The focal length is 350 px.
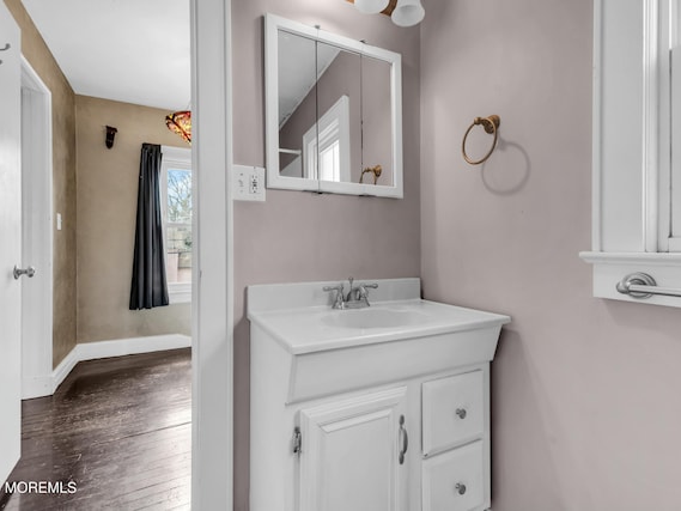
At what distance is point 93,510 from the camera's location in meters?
1.37

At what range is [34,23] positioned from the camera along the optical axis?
2202mm

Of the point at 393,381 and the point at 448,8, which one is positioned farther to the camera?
the point at 448,8

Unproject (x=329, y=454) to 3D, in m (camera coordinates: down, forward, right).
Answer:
(0.53, 0.94, -0.03)

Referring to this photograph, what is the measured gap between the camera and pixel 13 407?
151 centimetres

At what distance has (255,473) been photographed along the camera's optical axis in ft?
3.95

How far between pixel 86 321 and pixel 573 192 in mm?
3762

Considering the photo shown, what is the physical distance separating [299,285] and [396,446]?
0.64 meters

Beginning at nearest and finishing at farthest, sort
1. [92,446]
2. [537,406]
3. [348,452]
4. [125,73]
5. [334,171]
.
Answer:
1. [348,452]
2. [537,406]
3. [334,171]
4. [92,446]
5. [125,73]

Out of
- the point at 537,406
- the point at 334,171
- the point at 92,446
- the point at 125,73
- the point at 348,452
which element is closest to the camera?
the point at 348,452

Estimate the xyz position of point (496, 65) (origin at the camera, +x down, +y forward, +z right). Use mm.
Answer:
(-687, 1275, 562)

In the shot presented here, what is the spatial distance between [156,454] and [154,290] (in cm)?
199

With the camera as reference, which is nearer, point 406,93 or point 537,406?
point 537,406

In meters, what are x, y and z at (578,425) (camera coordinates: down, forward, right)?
(0.50, 1.05, 0.71)

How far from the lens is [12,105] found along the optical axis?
1.52m

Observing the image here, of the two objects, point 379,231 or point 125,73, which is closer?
point 379,231

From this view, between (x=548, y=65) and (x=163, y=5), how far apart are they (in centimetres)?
208

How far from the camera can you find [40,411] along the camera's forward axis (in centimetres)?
219

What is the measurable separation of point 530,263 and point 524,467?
0.69 meters

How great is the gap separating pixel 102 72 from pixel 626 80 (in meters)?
3.35

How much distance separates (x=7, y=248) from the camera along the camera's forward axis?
4.83 ft

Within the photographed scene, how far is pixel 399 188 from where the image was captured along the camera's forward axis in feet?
5.13

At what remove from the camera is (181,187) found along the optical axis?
3700 mm
